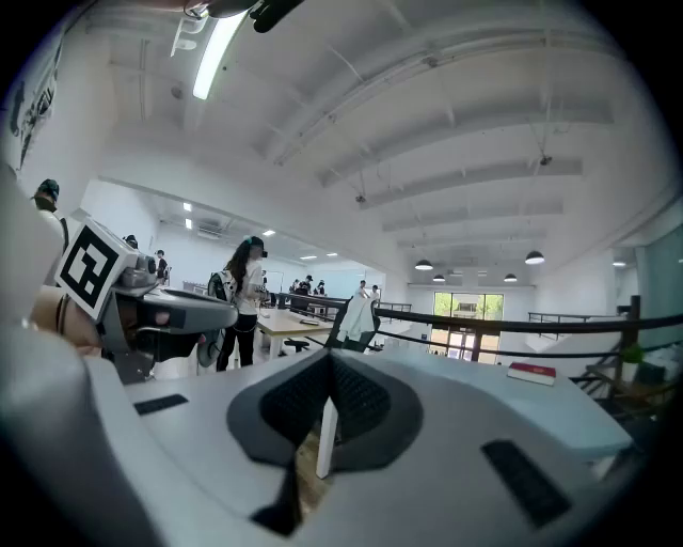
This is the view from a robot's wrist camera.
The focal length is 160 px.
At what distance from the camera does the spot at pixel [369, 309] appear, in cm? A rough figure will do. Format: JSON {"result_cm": 136}
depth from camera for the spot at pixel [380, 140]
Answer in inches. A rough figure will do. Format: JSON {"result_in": 89}
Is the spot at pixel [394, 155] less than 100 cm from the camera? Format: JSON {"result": false}
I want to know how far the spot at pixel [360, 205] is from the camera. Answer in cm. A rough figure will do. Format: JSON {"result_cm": 420}
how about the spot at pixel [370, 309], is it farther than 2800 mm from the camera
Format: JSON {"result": false}
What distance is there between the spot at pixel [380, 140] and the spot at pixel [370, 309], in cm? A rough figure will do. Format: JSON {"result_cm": 278}
